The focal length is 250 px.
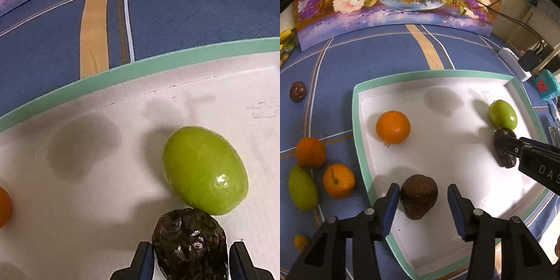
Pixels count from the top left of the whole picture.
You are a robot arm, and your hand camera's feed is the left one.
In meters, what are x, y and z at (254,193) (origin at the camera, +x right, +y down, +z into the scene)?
(0.066, 0.030, 0.130)

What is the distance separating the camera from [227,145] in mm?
115

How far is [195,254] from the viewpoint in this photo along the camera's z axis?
9.9 centimetres

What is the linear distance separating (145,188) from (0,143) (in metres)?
0.133

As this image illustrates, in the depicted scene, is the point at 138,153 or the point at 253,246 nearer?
the point at 253,246

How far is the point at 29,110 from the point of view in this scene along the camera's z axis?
17.1 centimetres

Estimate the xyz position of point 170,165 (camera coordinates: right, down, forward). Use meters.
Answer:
(0.015, 0.012, 0.121)

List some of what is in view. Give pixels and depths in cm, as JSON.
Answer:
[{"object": "green fruit", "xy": [205, 170], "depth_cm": 11.0}, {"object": "dark wrinkled fruit", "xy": [193, 264], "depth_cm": 9.9}]

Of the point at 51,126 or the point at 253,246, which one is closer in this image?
the point at 253,246

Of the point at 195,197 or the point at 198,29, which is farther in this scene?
the point at 198,29

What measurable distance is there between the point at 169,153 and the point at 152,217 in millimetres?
42

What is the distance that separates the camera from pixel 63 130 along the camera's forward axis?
7.13 inches

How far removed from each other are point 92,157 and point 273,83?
0.137m

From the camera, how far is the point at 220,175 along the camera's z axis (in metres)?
0.108

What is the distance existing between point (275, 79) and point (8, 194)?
20.9cm

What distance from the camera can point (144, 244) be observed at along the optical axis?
10.6cm

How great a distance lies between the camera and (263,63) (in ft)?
0.525

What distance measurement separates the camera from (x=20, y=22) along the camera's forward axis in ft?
0.915
